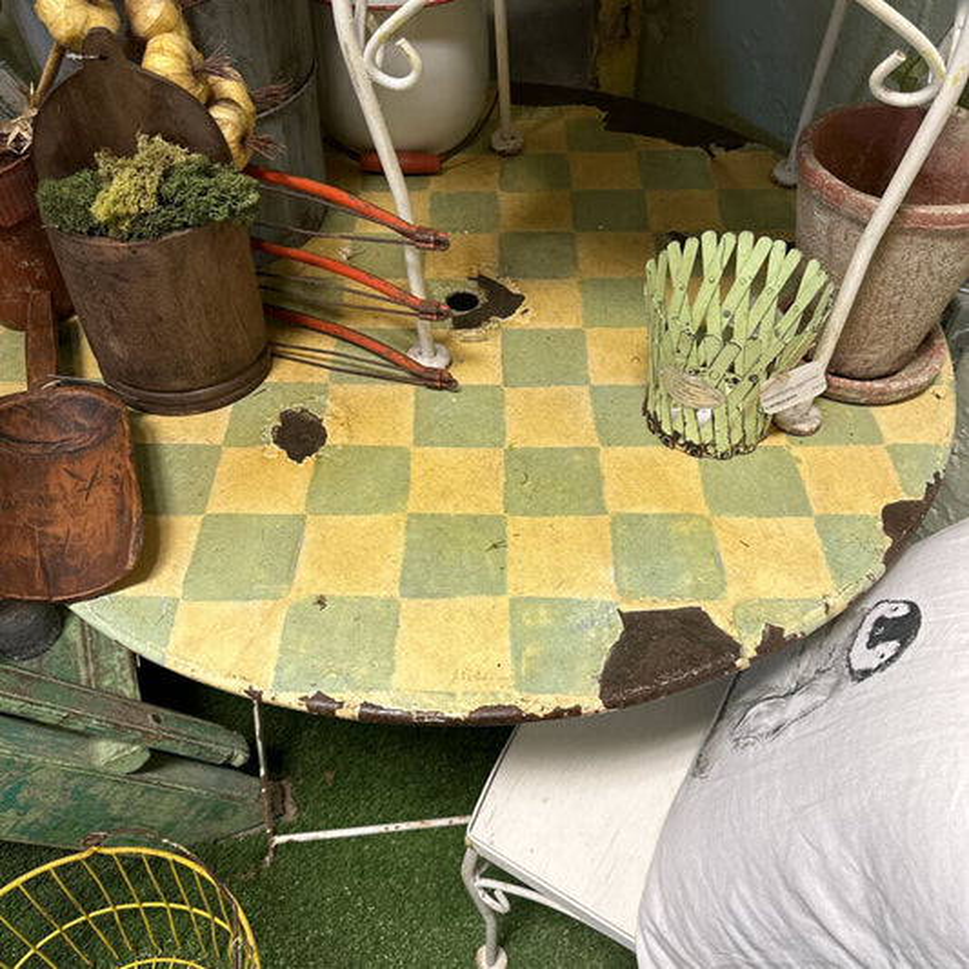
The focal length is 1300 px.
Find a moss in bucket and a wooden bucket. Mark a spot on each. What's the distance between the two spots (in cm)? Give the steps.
Moss in bucket: at (148, 195), depth ≈ 99.3 cm
Wooden bucket: at (169, 315), depth ≈ 104.9 cm
Offset in the image plane ≈ 8.4 cm
Depth offset = 104.9 − 99.3 = 5.6 cm
Total distance = √(offset in the image plane² + depth offset²) = √(8.4² + 5.6²) = 10.1 cm
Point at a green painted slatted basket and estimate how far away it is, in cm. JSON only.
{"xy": [726, 337], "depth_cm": 108.5}
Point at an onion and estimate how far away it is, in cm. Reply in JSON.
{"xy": [177, 64], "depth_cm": 103.3}
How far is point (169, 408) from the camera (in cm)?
114.0
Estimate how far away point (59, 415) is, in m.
1.090
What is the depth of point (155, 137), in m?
1.022
